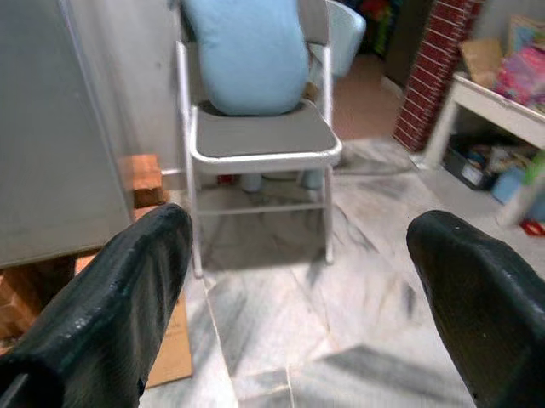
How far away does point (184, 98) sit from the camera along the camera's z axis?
94.3 cm

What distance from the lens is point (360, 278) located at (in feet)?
3.479

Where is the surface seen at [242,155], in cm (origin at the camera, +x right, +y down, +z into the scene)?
(-7.3, -10.5, 82.7)

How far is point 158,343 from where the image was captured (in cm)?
8.2

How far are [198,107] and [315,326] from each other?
699 mm

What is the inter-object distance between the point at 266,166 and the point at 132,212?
1.183 ft

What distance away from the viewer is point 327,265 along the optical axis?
42.94 inches

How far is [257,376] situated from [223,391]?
0.282 ft

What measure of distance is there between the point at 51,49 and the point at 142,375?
2.158ft

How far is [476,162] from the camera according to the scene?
4.653 feet

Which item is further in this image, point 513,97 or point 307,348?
point 513,97

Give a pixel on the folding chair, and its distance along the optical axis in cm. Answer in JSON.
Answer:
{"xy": [260, 140], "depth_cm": 87.9}

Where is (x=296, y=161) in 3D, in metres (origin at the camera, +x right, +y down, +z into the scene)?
(0.058, -0.090, 0.840)

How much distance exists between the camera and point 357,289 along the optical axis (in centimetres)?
103.0

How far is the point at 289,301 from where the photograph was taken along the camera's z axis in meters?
0.988

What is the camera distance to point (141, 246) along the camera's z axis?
0.072 metres

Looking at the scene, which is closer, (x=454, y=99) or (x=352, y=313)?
(x=352, y=313)
